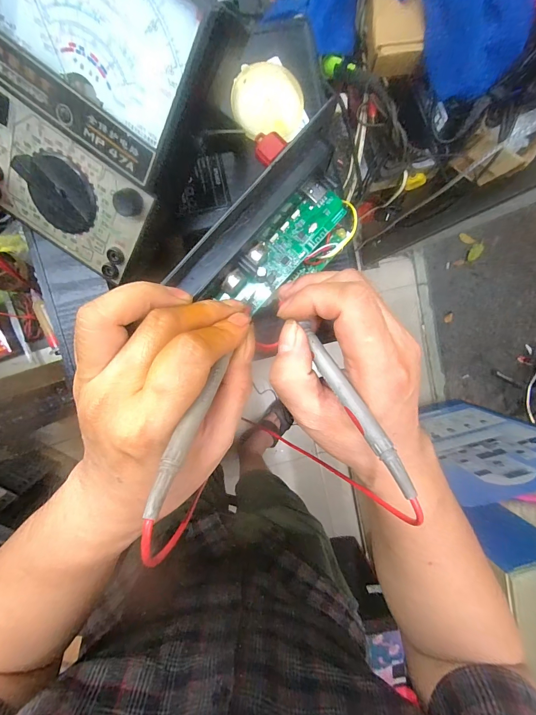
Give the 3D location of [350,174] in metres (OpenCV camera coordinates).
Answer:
(0.138, -0.308, 0.556)

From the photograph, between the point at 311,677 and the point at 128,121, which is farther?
the point at 311,677

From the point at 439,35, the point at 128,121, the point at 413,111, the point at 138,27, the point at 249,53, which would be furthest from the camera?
the point at 413,111

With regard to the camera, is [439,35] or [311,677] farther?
[439,35]

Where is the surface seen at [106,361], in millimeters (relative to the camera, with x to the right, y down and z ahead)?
(-78, 2, 161)

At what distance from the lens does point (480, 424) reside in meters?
1.152

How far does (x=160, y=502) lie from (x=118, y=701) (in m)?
0.216

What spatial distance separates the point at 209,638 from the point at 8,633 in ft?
0.519

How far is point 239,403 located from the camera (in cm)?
19.0

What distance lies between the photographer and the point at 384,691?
10.88 inches

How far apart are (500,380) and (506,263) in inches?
24.00

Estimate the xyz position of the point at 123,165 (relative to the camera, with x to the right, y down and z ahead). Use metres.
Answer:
(-0.079, -0.104, 0.180)

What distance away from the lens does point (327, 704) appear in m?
0.256

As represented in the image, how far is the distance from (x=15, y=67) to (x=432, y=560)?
397 millimetres

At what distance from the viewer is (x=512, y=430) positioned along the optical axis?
3.532ft

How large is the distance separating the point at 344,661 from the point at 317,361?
30.4cm

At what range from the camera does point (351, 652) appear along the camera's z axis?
1.051ft

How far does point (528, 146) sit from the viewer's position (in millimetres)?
555

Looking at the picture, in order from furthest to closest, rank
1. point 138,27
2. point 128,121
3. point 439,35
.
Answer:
point 439,35 > point 128,121 > point 138,27

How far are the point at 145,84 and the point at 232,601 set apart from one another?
43.5cm

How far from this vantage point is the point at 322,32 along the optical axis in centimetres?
43.6

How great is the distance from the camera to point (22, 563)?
225 mm
